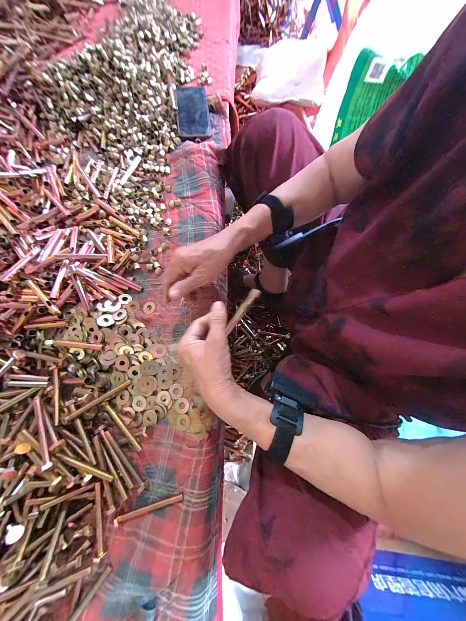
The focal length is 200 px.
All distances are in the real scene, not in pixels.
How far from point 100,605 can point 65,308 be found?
0.441m

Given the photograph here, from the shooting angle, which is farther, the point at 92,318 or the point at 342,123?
the point at 342,123

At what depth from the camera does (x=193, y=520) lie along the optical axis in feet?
0.921

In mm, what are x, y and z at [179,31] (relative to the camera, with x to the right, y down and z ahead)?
(-141, -737, 517)

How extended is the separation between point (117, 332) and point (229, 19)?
0.952 meters

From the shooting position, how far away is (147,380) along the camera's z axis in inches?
13.17

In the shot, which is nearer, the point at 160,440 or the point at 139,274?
the point at 160,440

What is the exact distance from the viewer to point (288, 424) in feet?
0.721

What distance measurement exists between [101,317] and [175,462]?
0.275 metres

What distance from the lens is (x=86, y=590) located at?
0.275 m

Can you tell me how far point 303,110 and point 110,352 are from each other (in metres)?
1.057

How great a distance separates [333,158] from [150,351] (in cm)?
41.1

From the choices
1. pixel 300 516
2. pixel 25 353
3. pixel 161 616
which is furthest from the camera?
pixel 25 353

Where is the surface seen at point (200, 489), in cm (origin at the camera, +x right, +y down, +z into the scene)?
(-4.9, 27.2, 29.7)

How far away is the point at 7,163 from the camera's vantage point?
426 millimetres

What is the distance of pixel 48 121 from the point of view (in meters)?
0.489

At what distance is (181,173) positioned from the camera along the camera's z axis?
432 mm

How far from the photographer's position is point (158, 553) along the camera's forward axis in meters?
0.274

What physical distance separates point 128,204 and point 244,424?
47.5 cm

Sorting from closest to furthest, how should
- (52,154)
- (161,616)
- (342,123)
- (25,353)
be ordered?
(161,616) → (25,353) → (52,154) → (342,123)

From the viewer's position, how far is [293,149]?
35.7cm

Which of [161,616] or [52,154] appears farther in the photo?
[52,154]

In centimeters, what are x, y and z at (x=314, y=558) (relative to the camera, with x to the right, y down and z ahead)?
(8.2, 25.1, 19.8)
